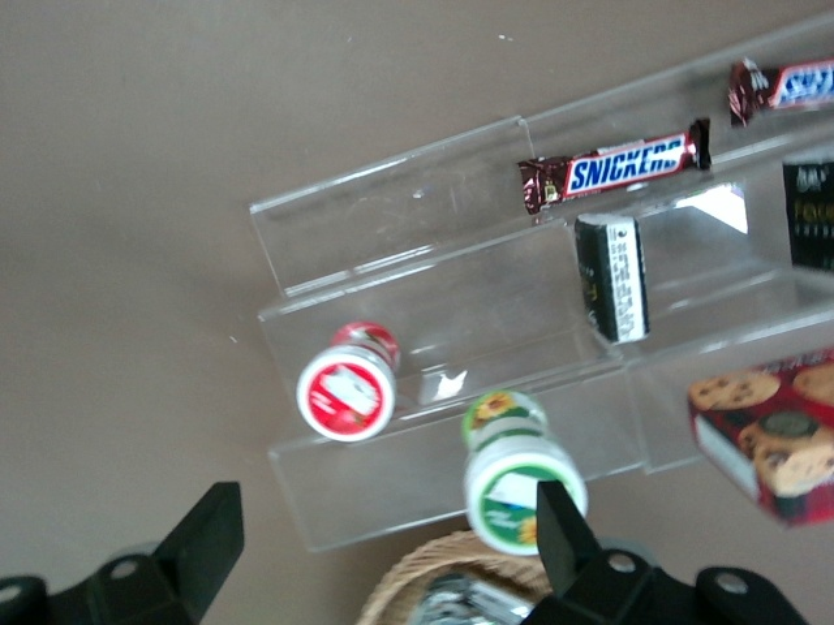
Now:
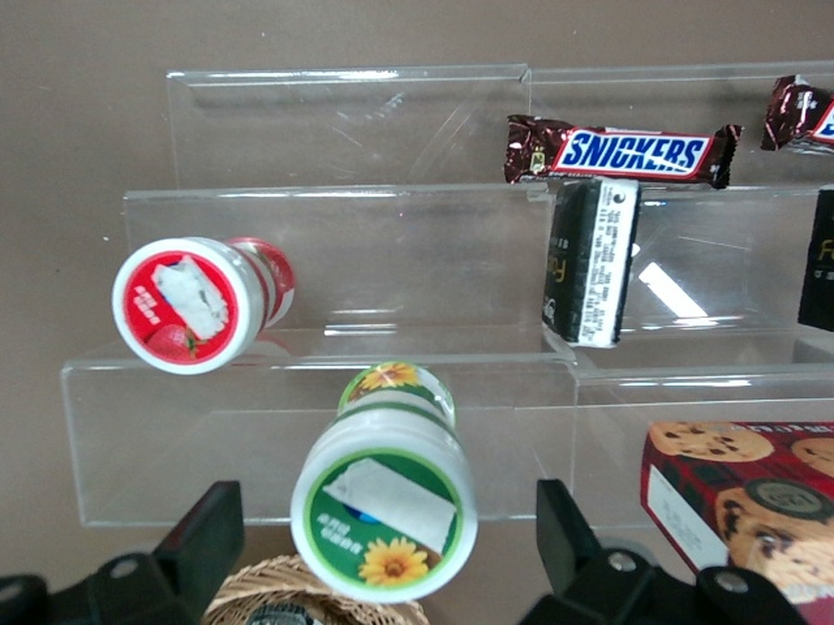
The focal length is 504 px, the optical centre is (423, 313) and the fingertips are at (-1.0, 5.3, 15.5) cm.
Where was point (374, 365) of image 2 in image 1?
[479, 397]
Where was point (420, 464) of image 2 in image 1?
[539, 468]
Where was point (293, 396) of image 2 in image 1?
[425, 432]
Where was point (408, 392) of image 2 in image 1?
[512, 416]
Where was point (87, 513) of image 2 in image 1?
[311, 544]
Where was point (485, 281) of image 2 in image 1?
[536, 304]
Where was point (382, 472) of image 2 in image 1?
[518, 478]
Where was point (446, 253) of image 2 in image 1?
[501, 291]
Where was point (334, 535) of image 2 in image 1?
[498, 521]
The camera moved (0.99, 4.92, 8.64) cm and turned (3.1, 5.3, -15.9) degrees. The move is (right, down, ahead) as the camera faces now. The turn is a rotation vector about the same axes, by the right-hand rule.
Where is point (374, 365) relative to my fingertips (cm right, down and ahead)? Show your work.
Match in image 1: (479, 397)
Lens distortion: small
Corrected for the turn = (479, 397) rotated by (-3.1, -5.3, 15.9) degrees = (404, 430)
Parallax in y = 430 − 365 = 65 px
Pixels from centre = 430 − 313 = 117 px
Depth = (focal length × move down − pixels from centre × move ahead) / parallax = (504 × 4.92 − 117 × 8.64) / 65 = (2479.68 − 1010.88) / 65 = 1468.8 / 65 = 22.6 cm
Right of the camera = (x − centre x) × depth / focal length = (374 − 423) × 22.6 / 504 = -2.2 cm
Down from the camera = (y − centre y) × depth / focal length = (365 − 313) × 22.6 / 504 = 2.3 cm
From the fingertips = (right, down, depth) − fingertips = (-2.2, 2.3, 22.6) − (-1.0, 5.3, 15.5) = (-1.2, -3.0, 7.1) cm
Would the fingertips close on that exact spot? no
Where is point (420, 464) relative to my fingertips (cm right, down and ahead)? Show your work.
Match in image 1: (539, 468)
Lens distortion: small
Corrected for the turn = (539, 468) rotated by (-3.1, -5.3, 15.9) degrees = (443, 516)
Parallax in y = 516 − 464 = 52 px
Pixels from centre = 516 − 313 = 203 px
Depth = (focal length × move down − pixels from centre × move ahead) / parallax = (504 × 4.92 − 203 × 8.64) / 52 = (2479.68 − 1753.92) / 52 = 725.76 / 52 = 14.0 cm
Right of the camera = (x − centre x) × depth / focal length = (420 − 423) × 14.0 / 504 = -0.1 cm
Down from the camera = (y − centre y) × depth / focal length = (464 − 313) × 14.0 / 504 = 4.2 cm
From the fingertips = (right, down, depth) − fingertips = (-0.1, 4.2, 14.0) − (-1.0, 5.3, 15.5) = (0.9, -1.1, -1.5) cm
Would the fingertips close on that exact spot? maybe
